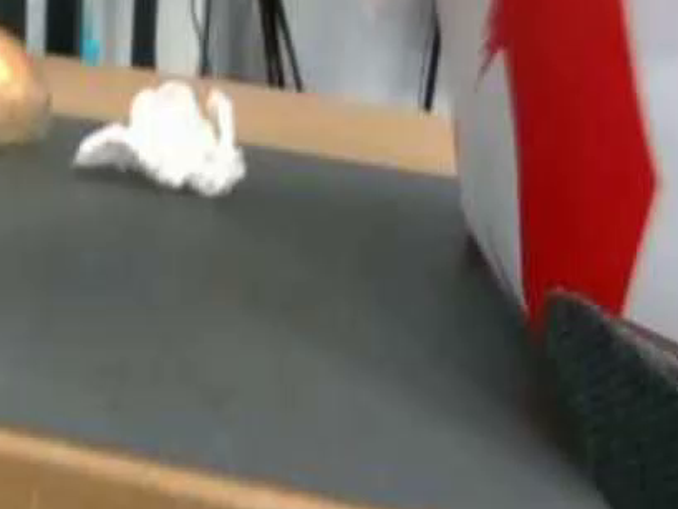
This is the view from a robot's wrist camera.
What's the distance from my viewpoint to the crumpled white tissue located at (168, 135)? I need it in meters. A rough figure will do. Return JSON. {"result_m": 0.50}
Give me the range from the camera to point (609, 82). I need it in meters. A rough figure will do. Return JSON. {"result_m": 0.26}
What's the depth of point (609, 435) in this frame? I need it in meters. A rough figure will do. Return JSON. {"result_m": 0.12}
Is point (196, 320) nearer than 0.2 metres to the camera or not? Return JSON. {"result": false}
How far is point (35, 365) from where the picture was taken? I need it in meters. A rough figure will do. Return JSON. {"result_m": 0.28}
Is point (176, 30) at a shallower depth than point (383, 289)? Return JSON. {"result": false}
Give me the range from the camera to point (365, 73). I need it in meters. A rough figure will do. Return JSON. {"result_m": 3.13}
